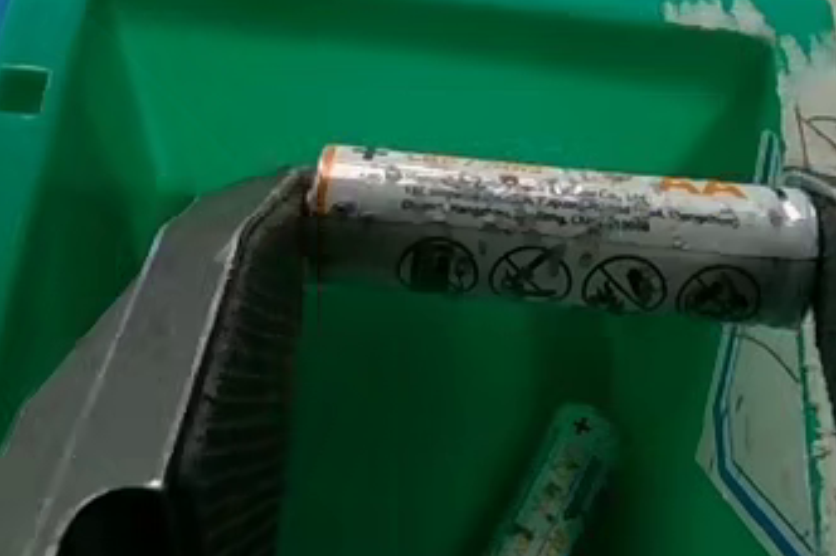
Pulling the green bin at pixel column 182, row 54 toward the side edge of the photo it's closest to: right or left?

Left.

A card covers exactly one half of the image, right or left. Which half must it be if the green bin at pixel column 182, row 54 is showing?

Right.

